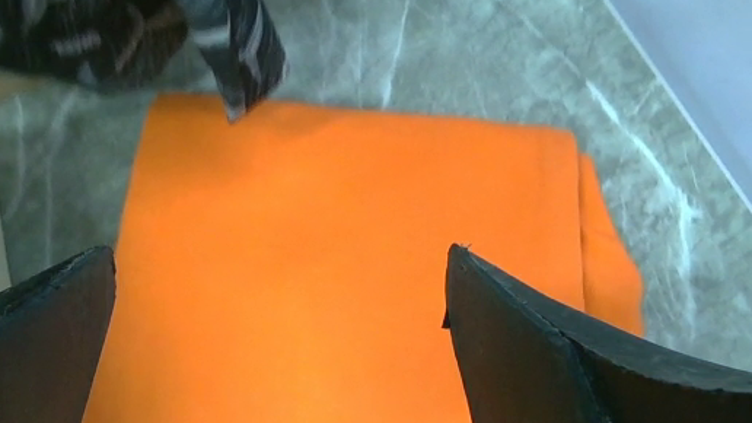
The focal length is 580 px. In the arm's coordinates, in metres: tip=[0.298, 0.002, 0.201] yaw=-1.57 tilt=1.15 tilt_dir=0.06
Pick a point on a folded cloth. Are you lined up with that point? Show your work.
Folded cloth: pixel (331, 326)
Going straight down, the gripper lands at: (323, 306)
Offset right in the picture ≈ 0.004 m
Offset up in the picture ≈ -0.009 m
Picture right, in the arm's axes = (cos(yaw), sin(yaw)) = (cos(-1.57), sin(-1.57)) = (0.001, -1.000)
Picture up, in the arm's axes = (-sin(yaw), cos(yaw)) = (1.000, 0.001)
Move = offset right × picture right + offset up × picture up = 0.004 × (0.001, -1.000) + (-0.009) × (1.000, 0.001) = (-0.009, -0.004) m
Target = tip + move = (0.298, 0.002) + (-0.009, -0.004) = (0.289, -0.002) m
Length of the move = √((-0.009)² + (-0.004)²) = 0.010 m
Lined up (within 0.02 m)? 0.010 < 0.02, so yes
